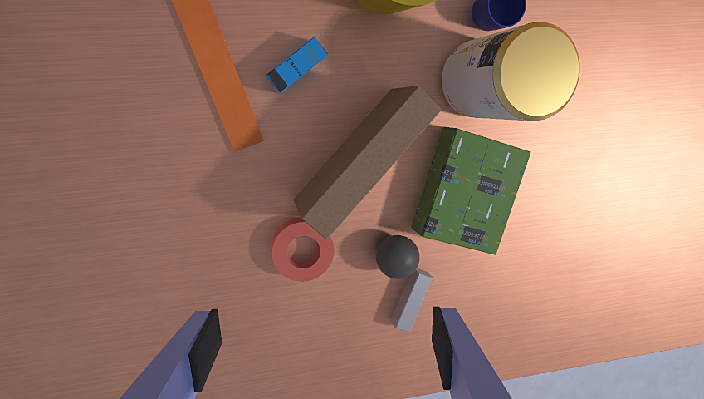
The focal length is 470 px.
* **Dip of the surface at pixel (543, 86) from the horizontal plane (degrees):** 0°
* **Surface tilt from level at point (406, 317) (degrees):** 1°
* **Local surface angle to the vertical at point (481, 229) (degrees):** 90°
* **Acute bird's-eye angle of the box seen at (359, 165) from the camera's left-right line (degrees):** 47°
